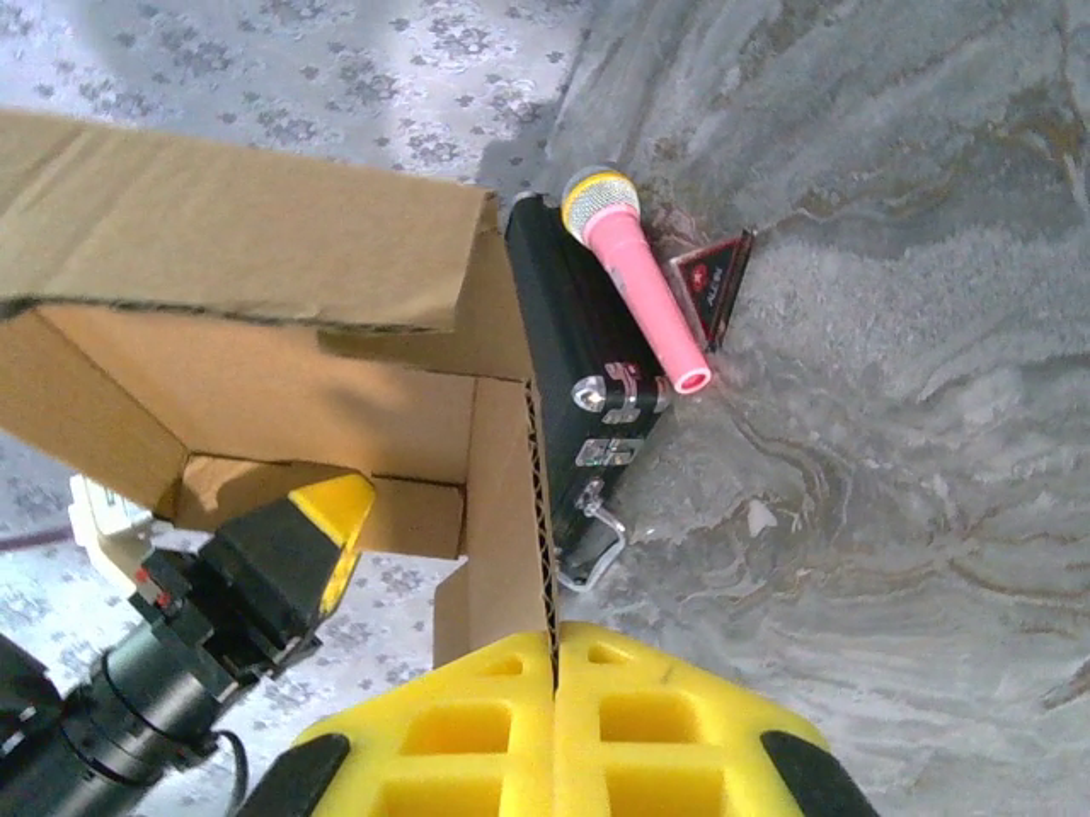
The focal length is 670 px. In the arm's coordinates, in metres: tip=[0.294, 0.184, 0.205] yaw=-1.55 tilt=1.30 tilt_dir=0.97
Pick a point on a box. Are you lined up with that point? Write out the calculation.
Box: at (281, 375)
Spot straight below the gripper: right of the image
Offset right in the image: about -0.154 m
Offset up in the image: about 0.070 m
Image right, in the arm's axes = (cos(yaw), sin(yaw)) = (cos(-1.55), sin(-1.55)) = (0.021, -1.000)
Image up, in the arm's axes = (-sin(yaw), cos(yaw)) = (1.000, 0.021)
Move = offset right * image right + offset up * image up = -0.154 * (0.021, -1.000) + 0.070 * (1.000, 0.021) = (0.067, 0.155) m
New position = tip + move = (0.294, 0.184) + (0.067, 0.155) = (0.361, 0.339) m
Length of the move = sqrt(0.067^2 + 0.155^2) = 0.169 m
Lined up (within 0.02 m)? 0.169 >= 0.02, so no
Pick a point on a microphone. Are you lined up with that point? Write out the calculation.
Microphone: at (600, 208)
Spot straight below the gripper: right of the image
Offset right in the image: about -0.275 m
Offset up in the image: about 0.212 m
Image right, in the arm's axes = (cos(yaw), sin(yaw)) = (cos(-1.55), sin(-1.55)) = (0.021, -1.000)
Image up, in the arm's axes = (-sin(yaw), cos(yaw)) = (1.000, 0.021)
Move = offset right * image right + offset up * image up = -0.275 * (0.021, -1.000) + 0.212 * (1.000, 0.021) = (0.206, 0.279) m
New position = tip + move = (0.294, 0.184) + (0.206, 0.279) = (0.500, 0.463) m
Length of the move = sqrt(0.206^2 + 0.279^2) = 0.347 m
Lined up (within 0.02 m)? 0.347 >= 0.02, so no
